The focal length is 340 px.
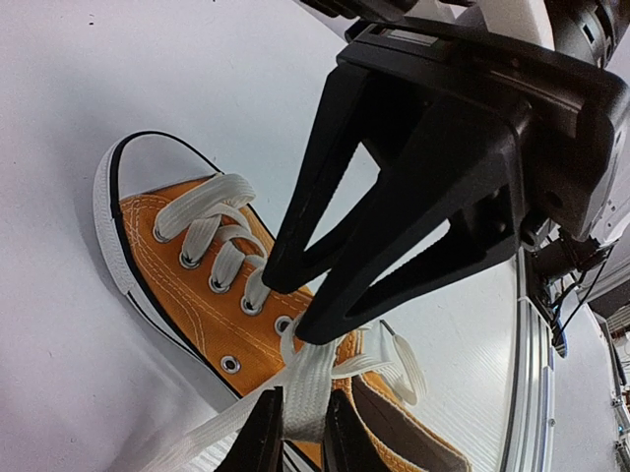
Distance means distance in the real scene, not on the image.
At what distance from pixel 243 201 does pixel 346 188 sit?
0.166 meters

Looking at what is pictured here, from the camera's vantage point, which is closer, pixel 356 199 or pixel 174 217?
pixel 174 217

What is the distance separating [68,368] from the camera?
11.9 centimetres

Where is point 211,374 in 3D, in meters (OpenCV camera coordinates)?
(-0.049, 0.075, 0.158)

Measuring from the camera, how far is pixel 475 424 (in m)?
0.238

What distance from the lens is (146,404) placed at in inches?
5.18

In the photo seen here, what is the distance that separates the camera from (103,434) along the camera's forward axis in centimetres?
11.3

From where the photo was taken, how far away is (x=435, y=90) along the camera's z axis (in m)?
0.076

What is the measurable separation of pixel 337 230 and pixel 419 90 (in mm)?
60

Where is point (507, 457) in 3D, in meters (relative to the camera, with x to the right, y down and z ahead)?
(0.194, 0.221, 0.232)

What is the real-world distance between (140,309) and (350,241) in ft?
0.376

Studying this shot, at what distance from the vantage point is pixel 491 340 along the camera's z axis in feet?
1.044

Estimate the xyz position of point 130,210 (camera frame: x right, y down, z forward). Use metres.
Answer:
(-0.080, -0.009, 0.138)

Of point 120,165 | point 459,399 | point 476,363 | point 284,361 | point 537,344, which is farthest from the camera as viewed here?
point 537,344

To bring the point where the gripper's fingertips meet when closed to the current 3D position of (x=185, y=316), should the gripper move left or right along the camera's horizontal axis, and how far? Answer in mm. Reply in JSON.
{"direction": "left", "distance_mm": 52}

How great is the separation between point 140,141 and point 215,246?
0.073 meters

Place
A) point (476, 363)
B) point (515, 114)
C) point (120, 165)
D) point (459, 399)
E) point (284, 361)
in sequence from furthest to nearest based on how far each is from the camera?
point (476, 363) → point (459, 399) → point (120, 165) → point (284, 361) → point (515, 114)

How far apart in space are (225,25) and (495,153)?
42.3cm

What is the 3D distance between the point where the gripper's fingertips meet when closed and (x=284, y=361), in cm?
3.1

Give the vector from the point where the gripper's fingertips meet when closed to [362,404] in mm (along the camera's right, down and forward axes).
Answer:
(25, 26, 40)

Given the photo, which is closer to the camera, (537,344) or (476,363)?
(476,363)

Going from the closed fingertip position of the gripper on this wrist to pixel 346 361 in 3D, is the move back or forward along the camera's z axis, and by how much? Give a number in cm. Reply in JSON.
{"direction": "forward", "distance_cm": 3.8}

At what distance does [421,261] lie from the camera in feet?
0.349

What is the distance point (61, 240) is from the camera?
14.7cm

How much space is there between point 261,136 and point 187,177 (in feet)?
0.442

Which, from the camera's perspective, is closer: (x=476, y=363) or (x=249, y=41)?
(x=476, y=363)

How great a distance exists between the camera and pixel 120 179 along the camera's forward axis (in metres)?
0.141
